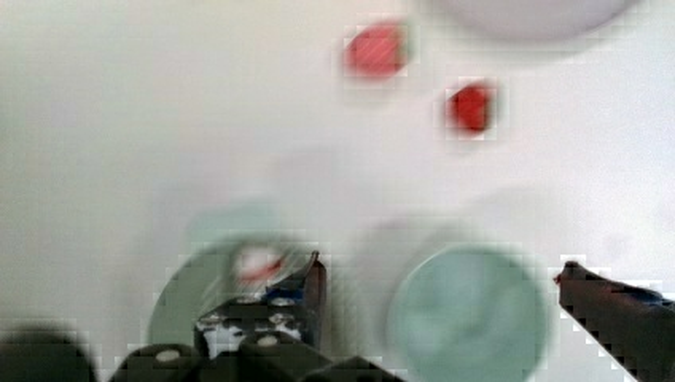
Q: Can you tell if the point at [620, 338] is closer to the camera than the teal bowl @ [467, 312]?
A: Yep
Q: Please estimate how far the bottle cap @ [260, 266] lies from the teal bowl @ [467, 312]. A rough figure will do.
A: 18cm
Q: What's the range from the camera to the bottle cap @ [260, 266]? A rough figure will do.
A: 42cm
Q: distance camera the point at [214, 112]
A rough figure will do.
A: 41cm
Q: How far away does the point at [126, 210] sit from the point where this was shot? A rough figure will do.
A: 41cm
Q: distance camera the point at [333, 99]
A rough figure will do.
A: 42cm
